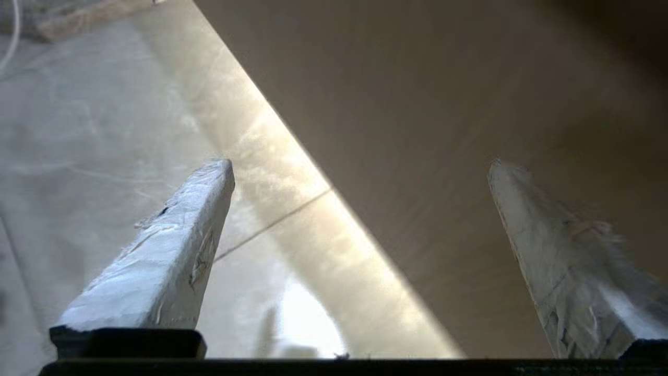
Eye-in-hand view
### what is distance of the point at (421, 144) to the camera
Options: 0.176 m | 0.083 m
0.176 m

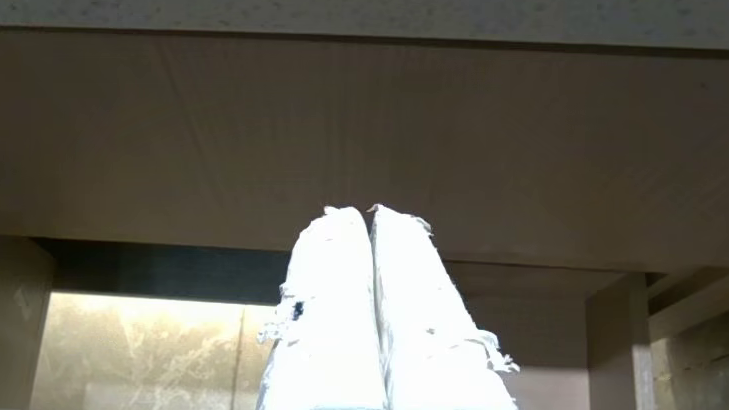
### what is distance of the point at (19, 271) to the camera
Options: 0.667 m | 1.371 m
0.667 m

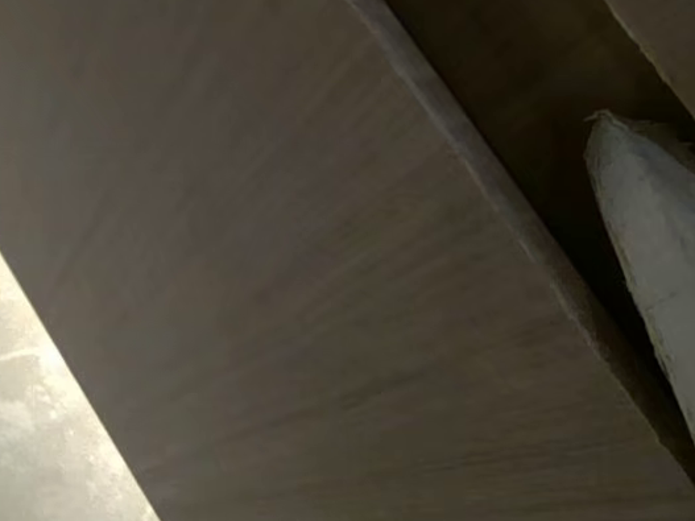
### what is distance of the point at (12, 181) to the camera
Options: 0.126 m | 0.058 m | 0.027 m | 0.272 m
0.272 m

